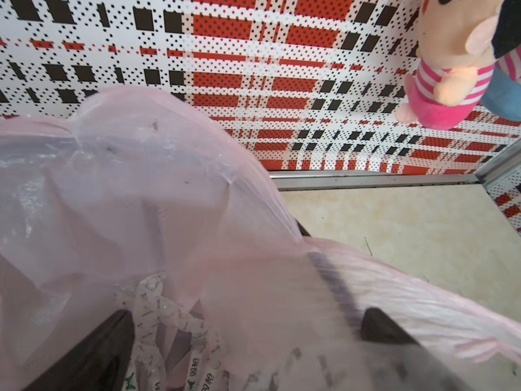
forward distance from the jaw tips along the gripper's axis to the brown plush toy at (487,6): 181 millimetres
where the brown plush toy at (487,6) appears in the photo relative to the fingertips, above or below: above
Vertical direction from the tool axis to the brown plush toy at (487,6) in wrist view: up
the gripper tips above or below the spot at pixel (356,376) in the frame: above
